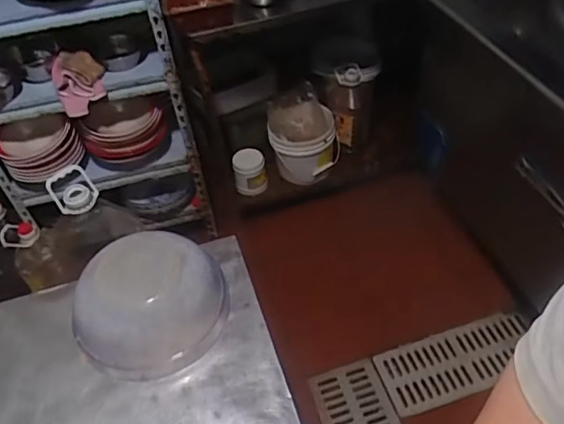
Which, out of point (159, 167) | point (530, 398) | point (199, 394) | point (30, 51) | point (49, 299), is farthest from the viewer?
point (159, 167)

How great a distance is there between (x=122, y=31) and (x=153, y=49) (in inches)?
4.13

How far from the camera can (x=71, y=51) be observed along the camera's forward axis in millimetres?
1456

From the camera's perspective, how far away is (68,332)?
0.783m

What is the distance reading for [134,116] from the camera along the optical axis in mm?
1580

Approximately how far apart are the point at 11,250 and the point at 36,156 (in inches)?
12.32

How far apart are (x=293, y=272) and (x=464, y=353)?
2.340 ft

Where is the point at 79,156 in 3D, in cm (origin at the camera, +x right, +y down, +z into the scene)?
(-63.3, -17.5, 161.2)

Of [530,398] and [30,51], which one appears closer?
[530,398]

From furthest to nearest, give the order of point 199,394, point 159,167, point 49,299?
1. point 159,167
2. point 49,299
3. point 199,394

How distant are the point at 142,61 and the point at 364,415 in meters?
1.226

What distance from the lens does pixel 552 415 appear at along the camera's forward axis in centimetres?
29.7

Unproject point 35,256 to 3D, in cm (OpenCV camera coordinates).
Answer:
(-79.5, 14.3, 166.2)

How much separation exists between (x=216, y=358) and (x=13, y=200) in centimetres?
125.7

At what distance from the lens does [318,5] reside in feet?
5.079

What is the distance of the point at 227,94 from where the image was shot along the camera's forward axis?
5.989 ft

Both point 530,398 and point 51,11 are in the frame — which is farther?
point 51,11

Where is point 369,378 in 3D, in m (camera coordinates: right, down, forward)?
(0.268, 0.507, 1.574)

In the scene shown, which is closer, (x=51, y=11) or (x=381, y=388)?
(x=51, y=11)

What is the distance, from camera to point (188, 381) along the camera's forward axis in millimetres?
701

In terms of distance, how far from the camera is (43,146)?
1.565 m

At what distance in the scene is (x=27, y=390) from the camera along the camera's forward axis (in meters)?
0.703

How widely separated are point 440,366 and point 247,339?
1.064 meters
